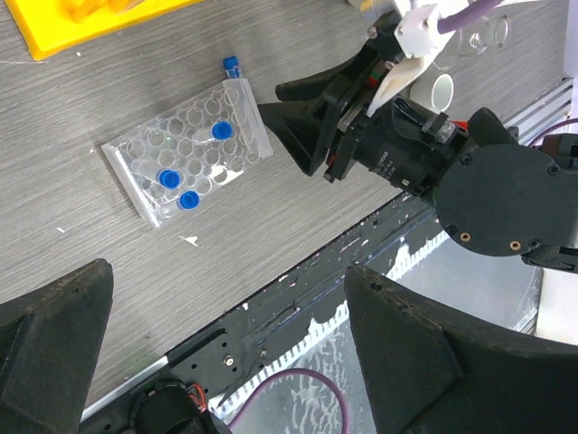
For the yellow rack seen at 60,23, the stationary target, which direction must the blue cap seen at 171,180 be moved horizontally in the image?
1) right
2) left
2
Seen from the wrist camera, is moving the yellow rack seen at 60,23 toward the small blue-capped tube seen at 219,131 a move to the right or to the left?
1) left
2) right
2
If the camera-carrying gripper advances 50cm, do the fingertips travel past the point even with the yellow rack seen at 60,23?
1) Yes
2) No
1
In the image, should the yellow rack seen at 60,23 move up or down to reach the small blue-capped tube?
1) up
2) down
2
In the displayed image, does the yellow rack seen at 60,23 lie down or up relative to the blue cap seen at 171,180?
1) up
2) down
1
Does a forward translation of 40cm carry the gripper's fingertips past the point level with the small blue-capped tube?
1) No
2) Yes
2
